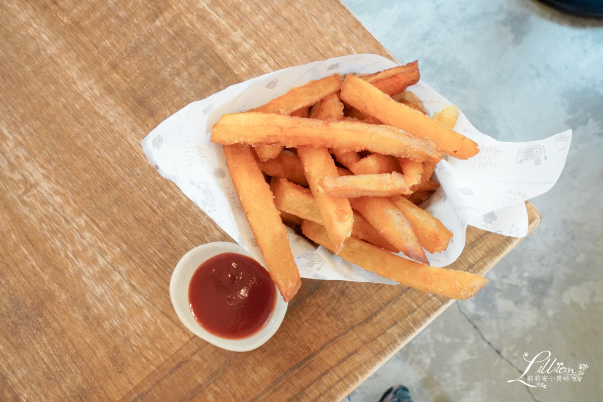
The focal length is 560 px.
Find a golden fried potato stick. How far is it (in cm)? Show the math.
Location: (321, 135)
Edge pixels: (214, 124), (439, 152)
Apparent size = √((439 - 214)² + (152 - 124)²) = 227 px
Physical size ≈ 11.4 cm
Distance from the camera = focal length · physical size / apparent size = 560 · 11.4 / 227 = 28.1 cm
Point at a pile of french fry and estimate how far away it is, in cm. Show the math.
Location: (348, 177)
Edge pixels: (225, 114), (486, 281)
Apparent size = √((486 - 225)² + (281 - 114)²) = 310 px
Physical size ≈ 16.1 cm
Distance from the camera = focal length · physical size / apparent size = 560 · 16.1 / 310 = 29.1 cm
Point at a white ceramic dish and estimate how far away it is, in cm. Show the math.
Location: (185, 308)
Edge pixels: (179, 261), (262, 344)
Apparent size = √((262 - 179)² + (344 - 261)²) = 117 px
Physical size ≈ 6.9 cm
Distance from the camera = focal length · physical size / apparent size = 560 · 6.9 / 117 = 33.0 cm
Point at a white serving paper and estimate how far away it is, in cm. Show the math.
Location: (453, 202)
Edge pixels: (142, 144), (549, 187)
Apparent size = √((549 - 142)² + (187 - 144)²) = 409 px
Physical size ≈ 22.5 cm
Distance from the camera = focal length · physical size / apparent size = 560 · 22.5 / 409 = 30.8 cm
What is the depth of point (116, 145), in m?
0.353
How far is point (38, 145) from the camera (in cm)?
35.3
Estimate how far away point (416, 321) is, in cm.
35.1
